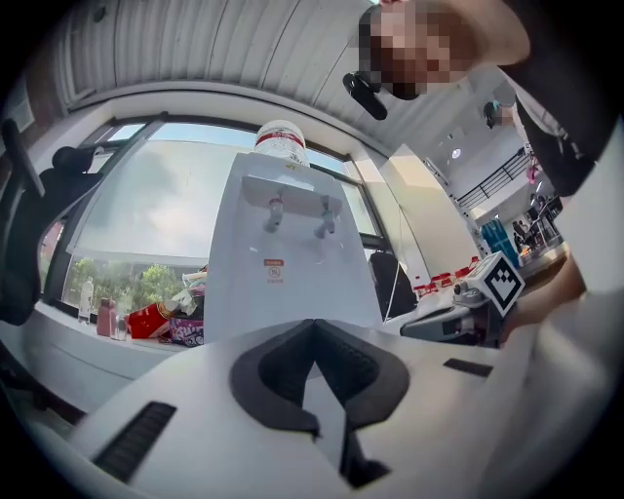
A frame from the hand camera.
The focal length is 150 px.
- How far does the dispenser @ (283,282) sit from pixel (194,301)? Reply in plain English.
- Going straight from pixel (194,301) to the dispenser @ (283,282) covers 0.435 metres.
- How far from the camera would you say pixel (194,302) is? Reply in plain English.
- The distance between the lens and pixel (194,302) is 0.424 metres.
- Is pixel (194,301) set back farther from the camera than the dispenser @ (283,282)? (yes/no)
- Yes
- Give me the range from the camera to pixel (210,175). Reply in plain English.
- Looking through the camera, pixel (210,175) is about 0.943 metres away.
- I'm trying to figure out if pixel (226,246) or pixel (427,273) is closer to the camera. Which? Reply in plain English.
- Comparing pixel (226,246) with pixel (427,273), the nearer to the camera is pixel (226,246).
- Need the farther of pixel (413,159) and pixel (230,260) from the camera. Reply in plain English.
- Comparing pixel (413,159) with pixel (230,260), the object at greater depth is pixel (413,159).
